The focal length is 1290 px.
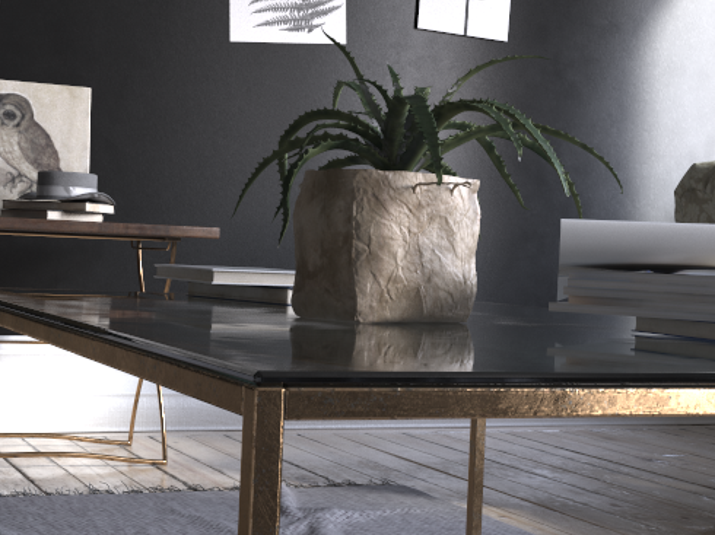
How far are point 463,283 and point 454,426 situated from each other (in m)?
3.40

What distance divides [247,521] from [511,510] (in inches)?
102

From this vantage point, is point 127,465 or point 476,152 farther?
point 476,152

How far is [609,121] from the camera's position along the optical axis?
212 inches

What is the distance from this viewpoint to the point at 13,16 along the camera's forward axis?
4288 millimetres

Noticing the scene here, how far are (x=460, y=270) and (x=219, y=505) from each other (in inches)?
67.9

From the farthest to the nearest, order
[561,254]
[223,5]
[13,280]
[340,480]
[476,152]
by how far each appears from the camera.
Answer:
[476,152] > [223,5] > [13,280] > [340,480] > [561,254]

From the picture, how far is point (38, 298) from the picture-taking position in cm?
191

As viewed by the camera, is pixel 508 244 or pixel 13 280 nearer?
pixel 13 280

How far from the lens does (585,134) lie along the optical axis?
17.5 ft

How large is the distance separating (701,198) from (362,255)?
2.08 m

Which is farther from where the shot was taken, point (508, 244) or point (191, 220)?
point (508, 244)

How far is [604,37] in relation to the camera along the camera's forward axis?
5364mm

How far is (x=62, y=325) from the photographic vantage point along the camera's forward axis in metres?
1.45

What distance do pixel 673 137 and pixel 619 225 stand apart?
410 cm

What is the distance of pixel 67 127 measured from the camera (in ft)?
13.4

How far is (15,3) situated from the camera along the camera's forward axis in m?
4.29

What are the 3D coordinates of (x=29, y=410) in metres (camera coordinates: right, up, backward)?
(-1.11, -0.48, -4.31)

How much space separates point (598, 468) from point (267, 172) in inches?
61.4

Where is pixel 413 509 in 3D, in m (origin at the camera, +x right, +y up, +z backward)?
(0.14, -0.61, -3.32)

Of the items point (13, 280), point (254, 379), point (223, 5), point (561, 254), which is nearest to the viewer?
point (254, 379)

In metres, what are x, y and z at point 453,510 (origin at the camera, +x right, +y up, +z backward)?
(0.24, -0.62, -3.35)

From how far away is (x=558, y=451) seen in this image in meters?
4.57
